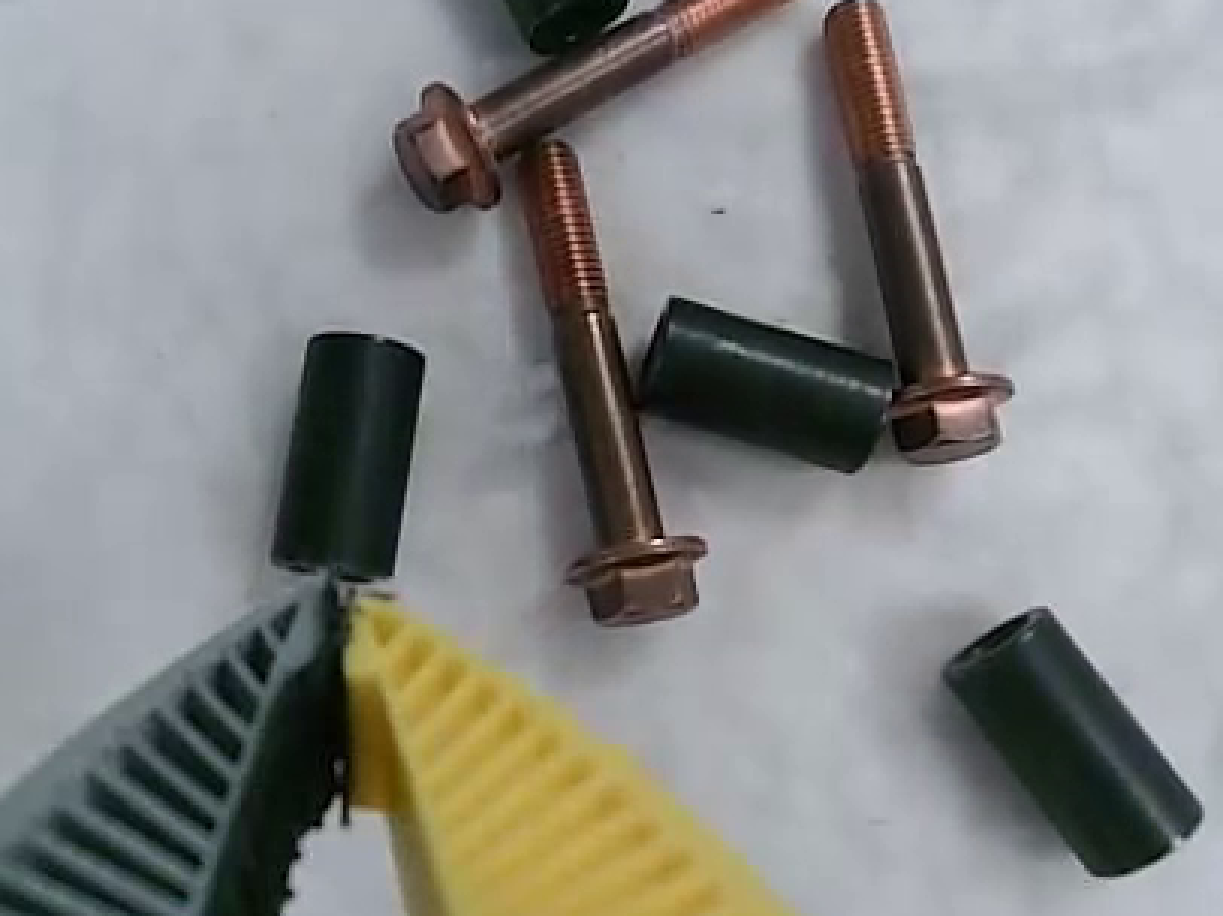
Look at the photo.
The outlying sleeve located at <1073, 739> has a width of 18 mm.
